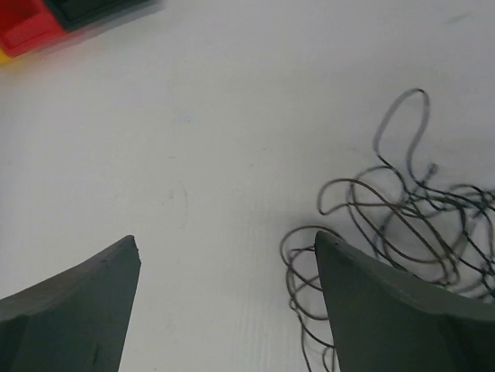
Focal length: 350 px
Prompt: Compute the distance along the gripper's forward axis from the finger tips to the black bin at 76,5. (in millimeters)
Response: approx. 286 mm

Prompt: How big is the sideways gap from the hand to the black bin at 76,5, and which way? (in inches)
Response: left: 6 in

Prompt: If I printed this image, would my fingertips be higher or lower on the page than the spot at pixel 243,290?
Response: higher

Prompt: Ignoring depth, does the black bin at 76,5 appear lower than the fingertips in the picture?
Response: no

